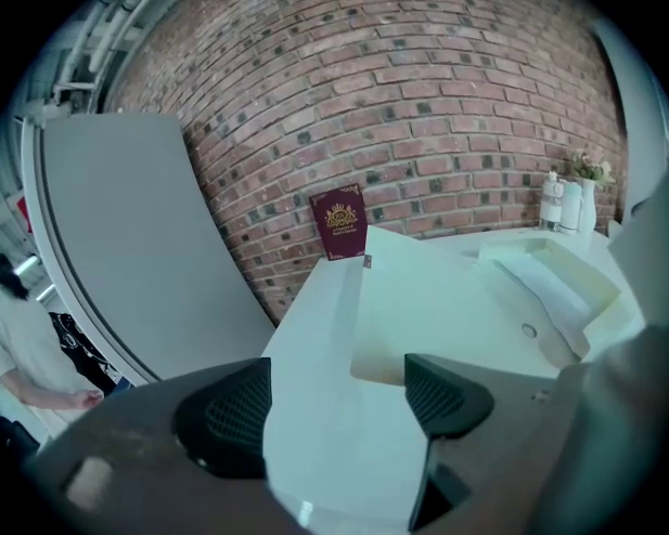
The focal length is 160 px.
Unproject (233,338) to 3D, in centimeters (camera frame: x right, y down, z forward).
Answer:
(-38.5, 26.8, 53.3)

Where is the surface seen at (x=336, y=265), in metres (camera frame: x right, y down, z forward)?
(0.007, -0.005, 0.512)

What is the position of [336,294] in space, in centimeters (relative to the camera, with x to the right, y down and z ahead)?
(0.5, 6.3, 38.1)

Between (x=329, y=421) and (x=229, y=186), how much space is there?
73.9 centimetres

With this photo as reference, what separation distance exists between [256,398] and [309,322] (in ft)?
0.857

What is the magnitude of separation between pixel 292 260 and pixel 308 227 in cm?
15.7

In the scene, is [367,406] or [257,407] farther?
[367,406]

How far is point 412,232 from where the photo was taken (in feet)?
1.656

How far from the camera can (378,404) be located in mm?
157

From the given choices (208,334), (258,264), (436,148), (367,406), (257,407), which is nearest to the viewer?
(257,407)

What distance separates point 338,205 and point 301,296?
279 millimetres

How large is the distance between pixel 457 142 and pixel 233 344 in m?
1.004

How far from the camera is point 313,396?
0.185 meters

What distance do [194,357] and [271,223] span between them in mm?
523

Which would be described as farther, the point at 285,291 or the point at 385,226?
the point at 285,291

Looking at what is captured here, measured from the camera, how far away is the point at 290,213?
549mm

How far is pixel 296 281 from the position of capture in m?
0.690

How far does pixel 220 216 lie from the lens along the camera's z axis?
597mm

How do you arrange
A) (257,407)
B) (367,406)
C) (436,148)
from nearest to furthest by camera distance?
(257,407) < (367,406) < (436,148)

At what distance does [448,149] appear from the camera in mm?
361

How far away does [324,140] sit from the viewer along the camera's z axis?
417mm

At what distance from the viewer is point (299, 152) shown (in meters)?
0.444

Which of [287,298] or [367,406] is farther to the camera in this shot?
[287,298]
